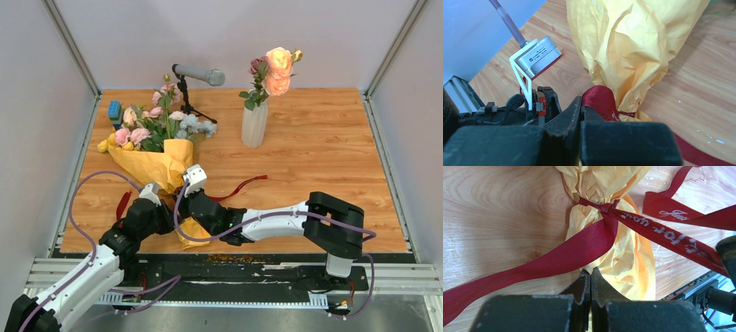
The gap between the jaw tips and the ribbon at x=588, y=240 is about 4 centimetres.
